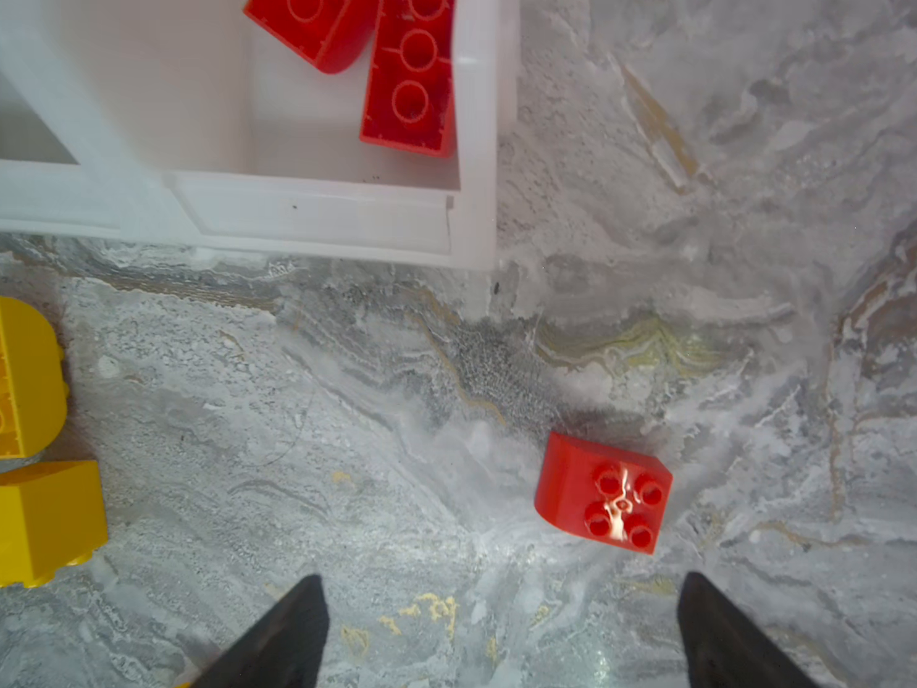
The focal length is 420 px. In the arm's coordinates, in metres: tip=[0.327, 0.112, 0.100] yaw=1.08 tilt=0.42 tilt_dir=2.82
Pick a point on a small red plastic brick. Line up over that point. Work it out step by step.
Small red plastic brick: pixel (604, 487)
Going straight down, the gripper lands at: (513, 475)
Offset right in the picture ≈ 0.036 m
Offset up in the picture ≈ 0.003 m
Picture right, in the arm's axes = (cos(yaw), sin(yaw)) = (cos(1.08), sin(1.08)) = (0.471, 0.882)
Picture up, in the arm's axes = (-sin(yaw), cos(yaw)) = (-0.882, 0.471)
Move = offset right * picture right + offset up * picture up = 0.036 * (0.471, 0.882) + 0.003 * (-0.882, 0.471) = (0.014, 0.033) m
Target = tip + move = (0.327, 0.112) + (0.014, 0.033) = (0.341, 0.145) m
Distance to move = sqrt(0.014^2 + 0.033^2) = 0.036 m
Lined up to begin with (within 0.02 m)? 0.036 >= 0.02, so no
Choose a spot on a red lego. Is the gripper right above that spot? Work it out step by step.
Red lego: pixel (407, 121)
Going straight down, the gripper lands at: (513, 475)
Offset right in the picture ≈ -0.038 m
Offset up in the picture ≈ 0.127 m
Picture right, in the arm's axes = (cos(yaw), sin(yaw)) = (cos(1.08), sin(1.08)) = (0.471, 0.882)
Picture up, in the arm's axes = (-sin(yaw), cos(yaw)) = (-0.882, 0.471)
Move = offset right * picture right + offset up * picture up = -0.038 * (0.471, 0.882) + 0.127 * (-0.882, 0.471) = (-0.130, 0.026) m
Target = tip + move = (0.327, 0.112) + (-0.130, 0.026) = (0.197, 0.138) m
Distance to move = sqrt((-0.130)^2 + 0.026^2) = 0.133 m
Lined up (within 0.02 m)? 0.133 >= 0.02, so no
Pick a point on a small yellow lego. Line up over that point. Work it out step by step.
Small yellow lego: pixel (28, 516)
Going straight down, the gripper lands at: (513, 475)
Offset right in the picture ≈ -0.199 m
Offset up in the picture ≈ -0.014 m
Picture right, in the arm's axes = (cos(yaw), sin(yaw)) = (cos(1.08), sin(1.08)) = (0.471, 0.882)
Picture up, in the arm's axes = (-sin(yaw), cos(yaw)) = (-0.882, 0.471)
Move = offset right * picture right + offset up * picture up = -0.199 * (0.471, 0.882) + (-0.014) * (-0.882, 0.471) = (-0.081, -0.182) m
Target = tip + move = (0.327, 0.112) + (-0.081, -0.182) = (0.246, -0.070) m
Distance to move = sqrt((-0.081)^2 + (-0.182)^2) = 0.199 m
Lined up to begin with (within 0.02 m)? 0.199 >= 0.02, so no
